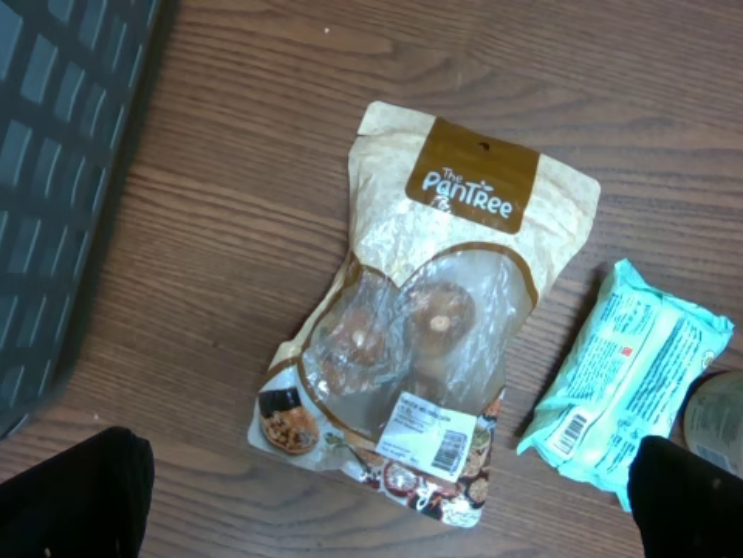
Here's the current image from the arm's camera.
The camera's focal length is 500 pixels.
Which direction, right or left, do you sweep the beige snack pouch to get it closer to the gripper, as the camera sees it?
Left
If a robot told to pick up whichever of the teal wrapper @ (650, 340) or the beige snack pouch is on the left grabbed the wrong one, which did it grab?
The teal wrapper
